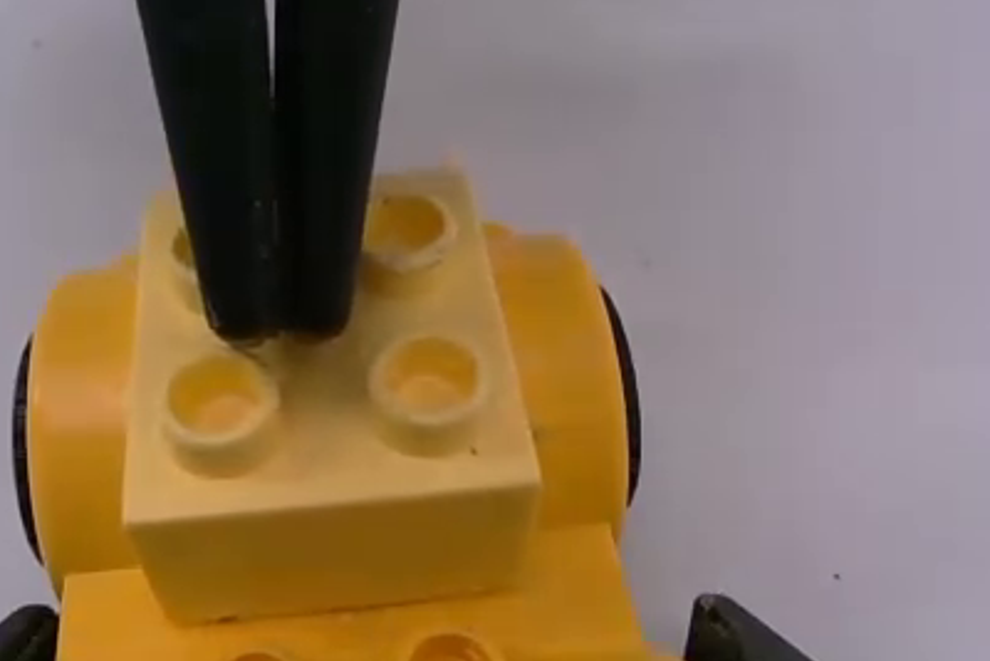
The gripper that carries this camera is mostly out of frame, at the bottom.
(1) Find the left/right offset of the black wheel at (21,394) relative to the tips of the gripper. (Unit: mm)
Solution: Approximately 33 mm left.
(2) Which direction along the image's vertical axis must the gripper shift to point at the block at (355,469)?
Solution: It's up.
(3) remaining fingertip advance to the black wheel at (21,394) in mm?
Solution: Roughly 7 mm ahead of the tips.
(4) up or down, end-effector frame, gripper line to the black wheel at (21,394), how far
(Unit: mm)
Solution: It's 25 mm up.
